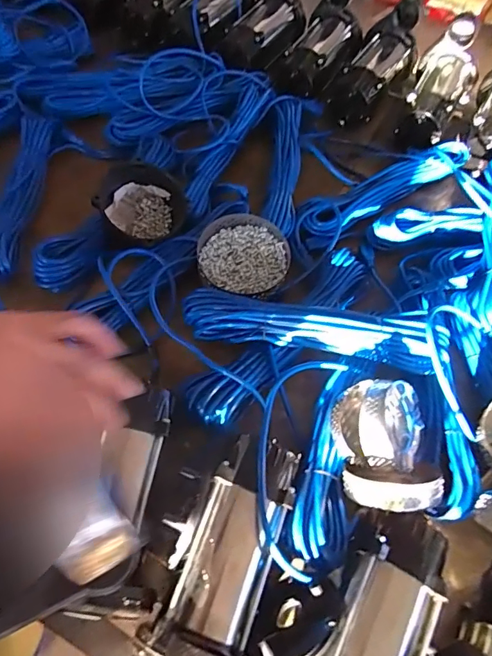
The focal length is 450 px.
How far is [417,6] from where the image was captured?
949 millimetres

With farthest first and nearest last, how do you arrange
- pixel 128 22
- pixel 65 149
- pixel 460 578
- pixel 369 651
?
pixel 128 22
pixel 65 149
pixel 460 578
pixel 369 651

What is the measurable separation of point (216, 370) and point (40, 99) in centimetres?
66.0

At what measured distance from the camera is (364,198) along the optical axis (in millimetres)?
770

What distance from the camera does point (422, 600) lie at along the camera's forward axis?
17.47 inches

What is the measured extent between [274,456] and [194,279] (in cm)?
31.1

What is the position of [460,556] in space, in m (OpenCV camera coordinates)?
(0.262, 0.279, 0.550)

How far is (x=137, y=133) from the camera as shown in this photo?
85.0cm

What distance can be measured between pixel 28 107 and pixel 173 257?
45.6 centimetres

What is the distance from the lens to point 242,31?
95.7cm

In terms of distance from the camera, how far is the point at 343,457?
1.761ft

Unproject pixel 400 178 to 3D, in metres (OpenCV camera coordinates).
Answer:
(0.274, -0.265, 0.799)

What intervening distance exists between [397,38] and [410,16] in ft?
0.144

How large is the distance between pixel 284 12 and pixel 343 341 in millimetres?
836

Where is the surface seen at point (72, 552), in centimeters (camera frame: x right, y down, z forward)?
(-9.7, 12.6, 25.3)

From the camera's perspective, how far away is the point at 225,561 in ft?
1.475

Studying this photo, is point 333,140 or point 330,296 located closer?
point 330,296

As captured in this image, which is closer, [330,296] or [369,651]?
[369,651]

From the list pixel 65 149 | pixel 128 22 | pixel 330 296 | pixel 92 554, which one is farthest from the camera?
pixel 128 22

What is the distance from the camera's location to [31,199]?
0.756 metres

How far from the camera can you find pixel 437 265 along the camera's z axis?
715mm

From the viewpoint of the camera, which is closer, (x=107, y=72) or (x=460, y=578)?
(x=460, y=578)

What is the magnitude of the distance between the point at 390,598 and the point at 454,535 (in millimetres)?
170
